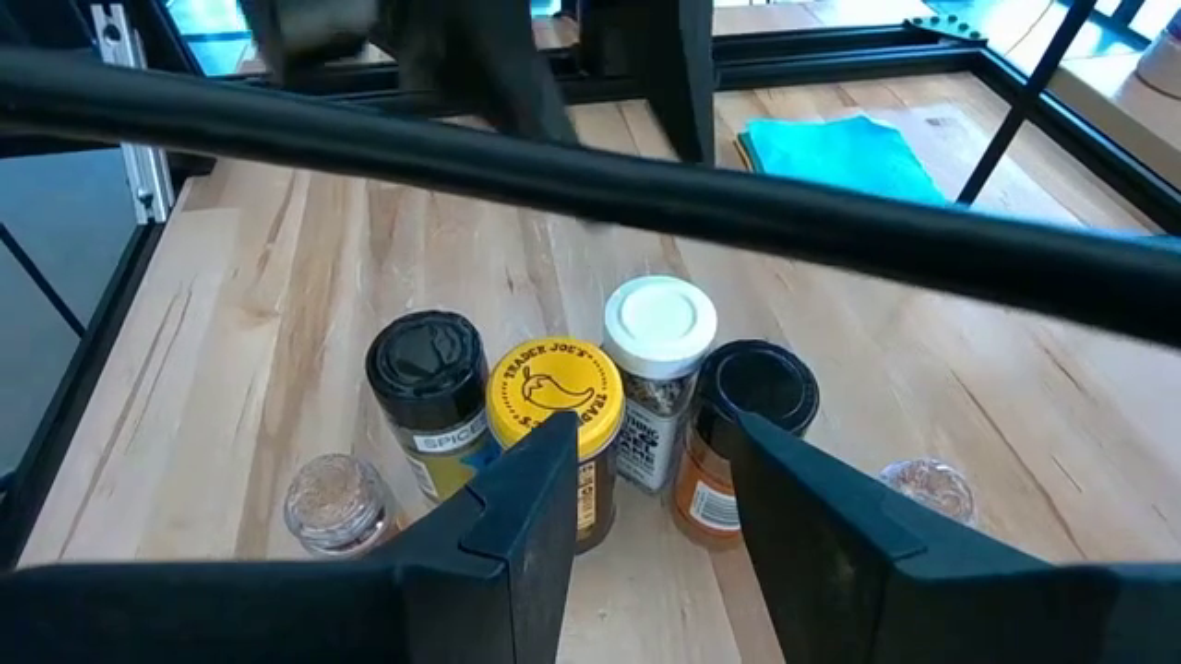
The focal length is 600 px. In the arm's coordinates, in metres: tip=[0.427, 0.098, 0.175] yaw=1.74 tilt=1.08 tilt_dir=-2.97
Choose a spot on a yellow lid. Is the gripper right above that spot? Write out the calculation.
Yellow lid: at (556, 375)
Going straight down, the gripper lands: below the image
Offset right in the image ≈ -0.027 m
Offset up in the image ≈ 0.074 m
Image right, in the arm's axes = (cos(yaw), sin(yaw)) = (cos(1.74), sin(1.74)) = (-0.168, 0.986)
Image up, in the arm's axes = (-sin(yaw), cos(yaw)) = (-0.986, -0.168)
Move = offset right * image right + offset up * image up = -0.027 * (-0.168, 0.986) + 0.074 * (-0.986, -0.168) = (-0.068, -0.039) m
Target = tip + move = (0.427, 0.098) + (-0.068, -0.039) = (0.359, 0.059) m
Distance to move = sqrt((-0.068)^2 + (-0.039)^2) = 0.078 m
Lined up (within 0.02 m)? 0.078 >= 0.02, so no
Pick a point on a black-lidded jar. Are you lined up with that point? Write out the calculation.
Black-lidded jar: at (425, 360)
Going straight down, the gripper lands: below the image
Offset right in the image ≈ -0.076 m
Offset up in the image ≈ 0.082 m
Image right, in the arm's axes = (cos(yaw), sin(yaw)) = (cos(1.74), sin(1.74)) = (-0.168, 0.986)
Image up, in the arm's axes = (-sin(yaw), cos(yaw)) = (-0.986, -0.168)
Move = offset right * image right + offset up * image up = -0.076 * (-0.168, 0.986) + 0.082 * (-0.986, -0.168) = (-0.068, -0.089) m
Target = tip + move = (0.427, 0.098) + (-0.068, -0.089) = (0.359, 0.009) m
Distance to move = sqrt((-0.068)^2 + (-0.089)^2) = 0.112 m
Lined up (within 0.02 m)? 0.112 >= 0.02, so no
